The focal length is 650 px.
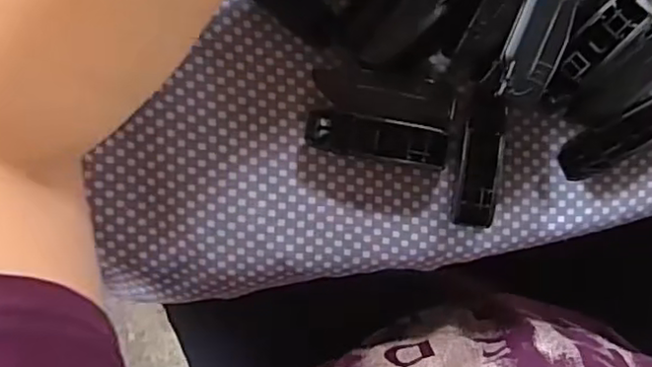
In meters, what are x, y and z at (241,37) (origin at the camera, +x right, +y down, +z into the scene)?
(-0.031, -0.057, 0.274)

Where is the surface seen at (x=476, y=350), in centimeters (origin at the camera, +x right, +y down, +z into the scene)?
(7.1, 7.9, 29.5)

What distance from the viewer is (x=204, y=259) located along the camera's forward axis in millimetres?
281

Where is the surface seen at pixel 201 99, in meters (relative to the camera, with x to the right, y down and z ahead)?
(-0.047, -0.033, 0.275)

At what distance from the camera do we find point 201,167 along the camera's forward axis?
0.905 ft

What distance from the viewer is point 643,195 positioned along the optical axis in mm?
261

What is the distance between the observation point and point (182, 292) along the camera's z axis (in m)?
0.292

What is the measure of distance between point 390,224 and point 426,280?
29.1 cm

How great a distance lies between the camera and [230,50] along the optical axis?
274 mm

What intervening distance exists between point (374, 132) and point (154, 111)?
8.6 centimetres

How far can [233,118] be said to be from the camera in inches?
10.83

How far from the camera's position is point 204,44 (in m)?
0.275

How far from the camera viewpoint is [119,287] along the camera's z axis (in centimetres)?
30.2

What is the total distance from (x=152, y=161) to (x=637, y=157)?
0.200m

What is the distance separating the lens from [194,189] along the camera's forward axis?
277 mm

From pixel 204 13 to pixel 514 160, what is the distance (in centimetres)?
13.1

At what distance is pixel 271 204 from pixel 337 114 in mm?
47
